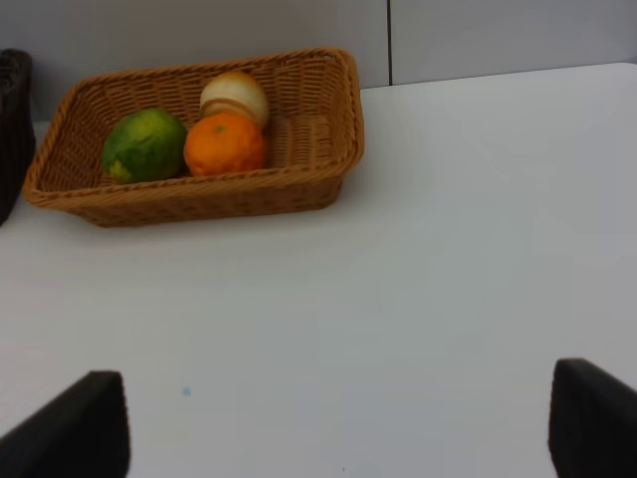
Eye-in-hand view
What's your best estimate of how long the tan basket is?
=> ~11.7 inches
Estimate the camera's range to the tan basket.
=> ~19.4 inches
